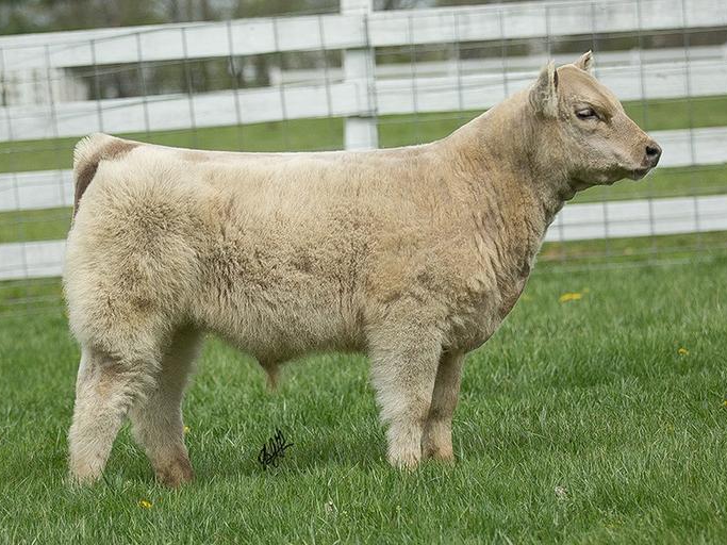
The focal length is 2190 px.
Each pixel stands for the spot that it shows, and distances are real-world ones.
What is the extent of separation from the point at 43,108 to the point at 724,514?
34.8ft

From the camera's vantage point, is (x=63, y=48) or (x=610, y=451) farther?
(x=63, y=48)

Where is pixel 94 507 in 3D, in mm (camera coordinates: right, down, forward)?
(-1026, 894, 8338)

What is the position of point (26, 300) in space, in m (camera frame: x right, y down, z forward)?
(-2.76, 0.23, 17.89)

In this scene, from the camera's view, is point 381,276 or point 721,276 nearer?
point 381,276

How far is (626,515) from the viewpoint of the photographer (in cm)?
731

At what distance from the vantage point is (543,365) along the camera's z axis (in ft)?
38.7

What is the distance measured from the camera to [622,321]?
13393 millimetres

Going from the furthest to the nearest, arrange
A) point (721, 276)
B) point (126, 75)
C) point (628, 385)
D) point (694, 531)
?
1. point (126, 75)
2. point (721, 276)
3. point (628, 385)
4. point (694, 531)

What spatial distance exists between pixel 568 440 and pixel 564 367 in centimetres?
228

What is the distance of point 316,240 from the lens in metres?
8.98

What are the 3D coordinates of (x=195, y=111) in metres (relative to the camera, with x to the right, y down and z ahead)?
(-1.29, -1.24, 16.80)

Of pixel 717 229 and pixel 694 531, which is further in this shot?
pixel 717 229

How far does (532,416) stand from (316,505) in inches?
99.8

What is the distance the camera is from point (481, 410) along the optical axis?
35.6 ft

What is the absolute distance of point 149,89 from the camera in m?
46.9

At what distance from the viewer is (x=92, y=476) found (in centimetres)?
899

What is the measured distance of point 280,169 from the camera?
9.33 meters

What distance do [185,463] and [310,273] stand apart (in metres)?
1.24

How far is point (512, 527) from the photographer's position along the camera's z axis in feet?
24.3

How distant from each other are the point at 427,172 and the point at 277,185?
2.17ft

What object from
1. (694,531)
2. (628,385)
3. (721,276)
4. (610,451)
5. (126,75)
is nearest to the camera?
(694,531)

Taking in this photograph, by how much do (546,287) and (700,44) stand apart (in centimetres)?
3851
